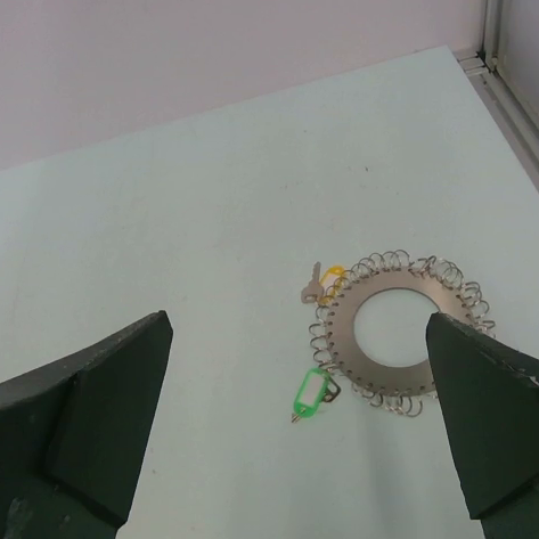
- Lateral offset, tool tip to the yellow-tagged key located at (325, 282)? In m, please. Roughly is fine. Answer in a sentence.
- The left/right gap between the gripper fingers and the yellow-tagged key located at (325, 282) measures 0.03 metres right.
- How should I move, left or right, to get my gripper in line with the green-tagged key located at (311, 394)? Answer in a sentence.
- The green-tagged key located at (311, 394) is positioned to the gripper's right.
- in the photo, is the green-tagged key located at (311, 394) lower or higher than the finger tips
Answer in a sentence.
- The green-tagged key located at (311, 394) is lower in the photo.
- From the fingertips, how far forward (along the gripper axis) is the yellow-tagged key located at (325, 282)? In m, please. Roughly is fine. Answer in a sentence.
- Moving straight along its axis, the tool tip reaches the level of the yellow-tagged key located at (325, 282) after 0.20 metres.
